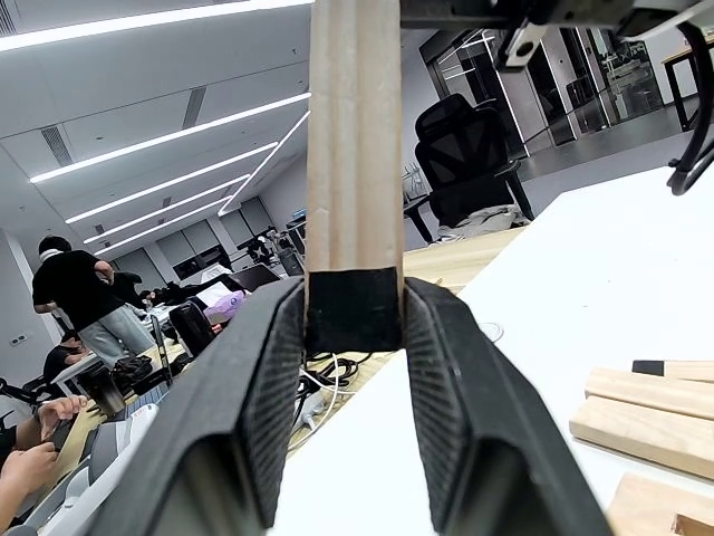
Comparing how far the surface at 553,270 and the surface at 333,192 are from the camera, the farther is the surface at 553,270.
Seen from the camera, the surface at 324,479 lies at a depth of 40 cm.
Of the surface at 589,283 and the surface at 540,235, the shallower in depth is the surface at 589,283.
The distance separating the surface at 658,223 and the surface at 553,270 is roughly 18 cm.
